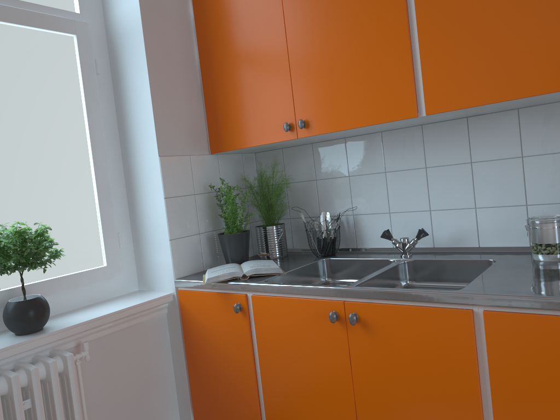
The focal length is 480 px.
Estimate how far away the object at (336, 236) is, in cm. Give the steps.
Edge pixels: (337, 221), (335, 254)
Real size ≈ 15.4 cm
Apparent size = √((337 - 335)² + (254 - 221)²) = 33 px
Distance = focal length · real size / apparent size = 480 · 15.4 / 33 = 224.0 cm
